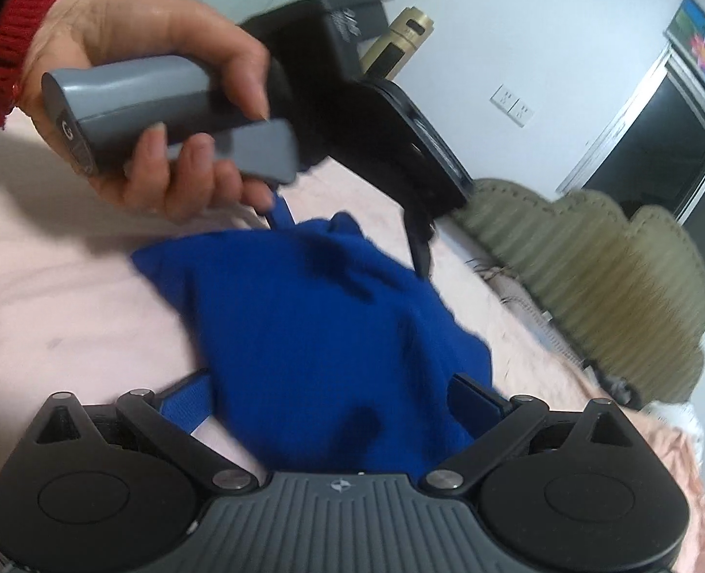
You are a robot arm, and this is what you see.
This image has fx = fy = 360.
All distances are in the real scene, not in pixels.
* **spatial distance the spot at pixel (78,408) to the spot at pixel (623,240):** 1.7 m
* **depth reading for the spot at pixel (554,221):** 1.3 m
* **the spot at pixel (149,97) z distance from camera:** 0.1 m
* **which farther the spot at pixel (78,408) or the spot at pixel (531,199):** The spot at pixel (531,199)
